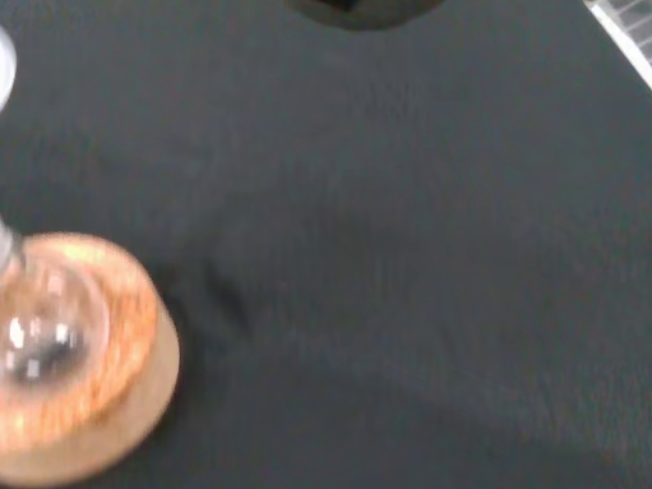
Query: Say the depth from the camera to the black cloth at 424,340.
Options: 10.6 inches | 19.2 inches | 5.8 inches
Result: 10.6 inches
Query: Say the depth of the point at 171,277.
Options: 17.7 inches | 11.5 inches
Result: 11.5 inches
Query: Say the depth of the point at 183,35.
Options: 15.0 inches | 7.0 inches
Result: 15.0 inches
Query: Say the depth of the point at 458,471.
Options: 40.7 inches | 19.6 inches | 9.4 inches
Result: 9.4 inches
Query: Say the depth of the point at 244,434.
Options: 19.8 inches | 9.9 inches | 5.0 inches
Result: 9.9 inches
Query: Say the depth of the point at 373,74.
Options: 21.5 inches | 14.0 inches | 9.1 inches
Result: 14.0 inches
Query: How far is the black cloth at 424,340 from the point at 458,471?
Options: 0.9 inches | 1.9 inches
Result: 1.9 inches
